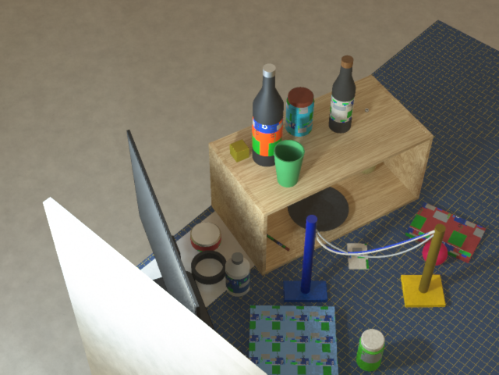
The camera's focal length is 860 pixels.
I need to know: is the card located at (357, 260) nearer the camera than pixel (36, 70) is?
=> Yes
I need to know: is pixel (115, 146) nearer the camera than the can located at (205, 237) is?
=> No
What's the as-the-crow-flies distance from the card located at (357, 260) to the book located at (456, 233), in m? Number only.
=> 0.29
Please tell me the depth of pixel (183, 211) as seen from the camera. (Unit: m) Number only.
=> 3.54
